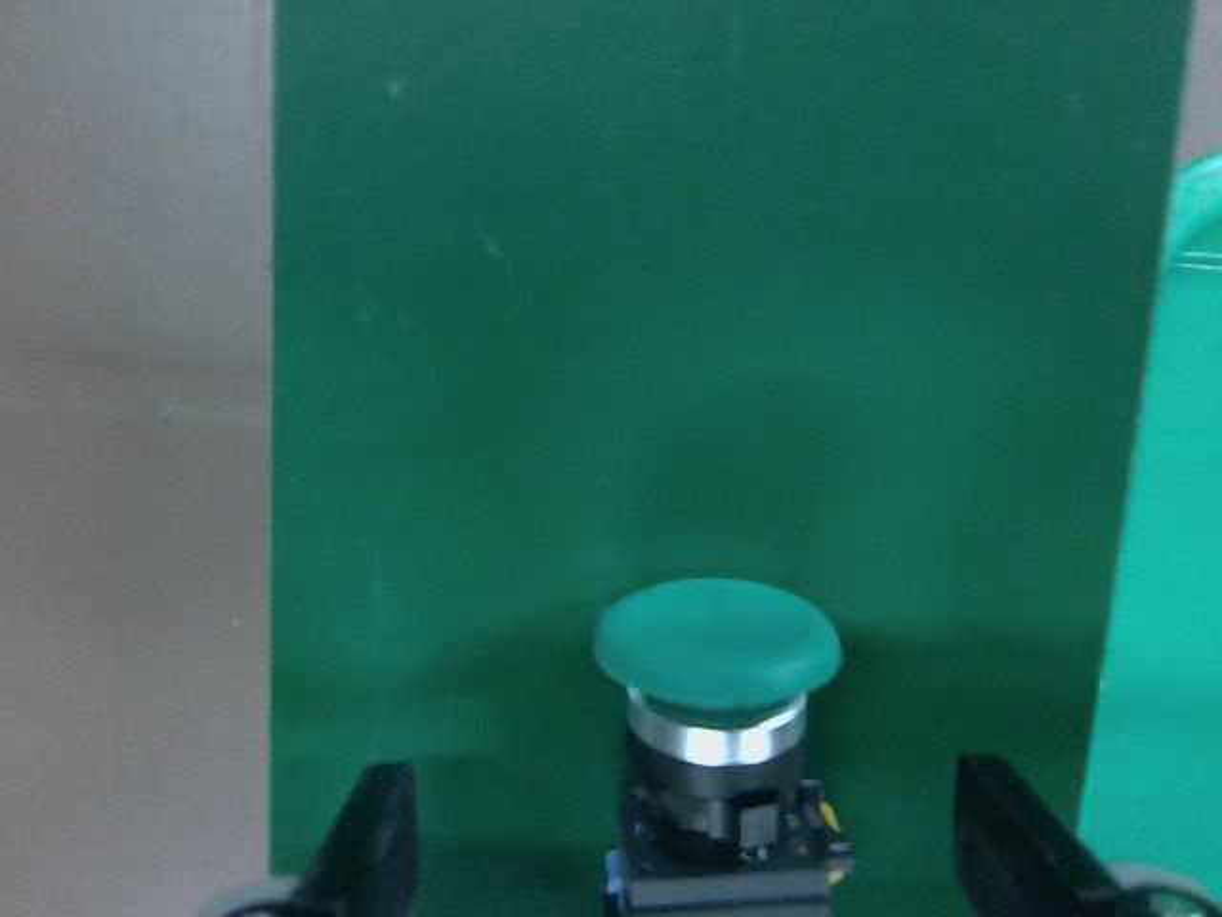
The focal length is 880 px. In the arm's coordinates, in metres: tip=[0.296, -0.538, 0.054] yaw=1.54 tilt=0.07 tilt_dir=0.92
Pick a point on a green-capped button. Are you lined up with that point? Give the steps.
Green-capped button: at (701, 644)
Where the gripper would land: (682, 784)
Error right in the picture ≈ 0.000 m
Error up in the picture ≈ 0.034 m
Picture right, in the arm's axes = (cos(yaw), sin(yaw)) = (cos(1.54), sin(1.54)) = (0.031, 1.000)
Picture up, in the arm's axes = (-sin(yaw), cos(yaw)) = (-1.000, 0.031)
Move = error right × picture right + error up × picture up = 0.000 × (0.031, 1.000) + 0.034 × (-1.000, 0.031) = (-0.034, 0.001) m
New position = tip + move = (0.296, -0.538) + (-0.034, 0.001) = (0.262, -0.537) m
Length of the move = √((-0.034)² + 0.001²) = 0.034 m
Lined up (within 0.02 m)? 0.034 ≥ 0.02, so no
